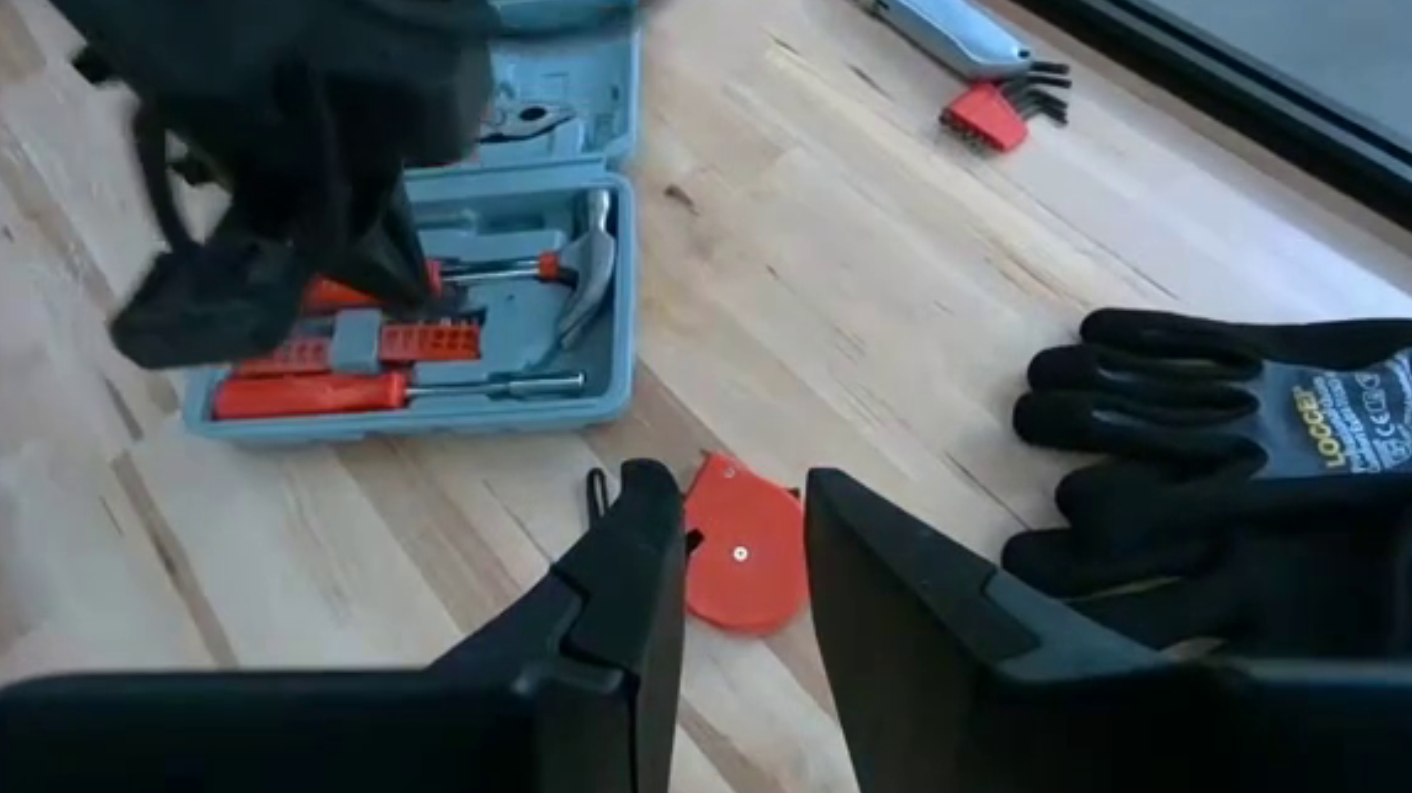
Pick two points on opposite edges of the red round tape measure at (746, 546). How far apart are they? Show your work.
True span ≈ 6.3 cm
Opposite edges: (746, 466), (746, 634)
Span in the image = 634 − 466 = 168 px
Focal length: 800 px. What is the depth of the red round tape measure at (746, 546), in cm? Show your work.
Depth = focal length × true span / span in the image = 800 × 6.3 / 168 = 30.0 cm
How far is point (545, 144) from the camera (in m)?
0.401
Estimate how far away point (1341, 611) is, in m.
0.271
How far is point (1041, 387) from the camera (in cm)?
32.3
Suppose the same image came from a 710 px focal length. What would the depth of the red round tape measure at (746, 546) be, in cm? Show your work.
Depth = focal length × true span / span in the image = 710 × 6.3 / 168 = 26.6 cm
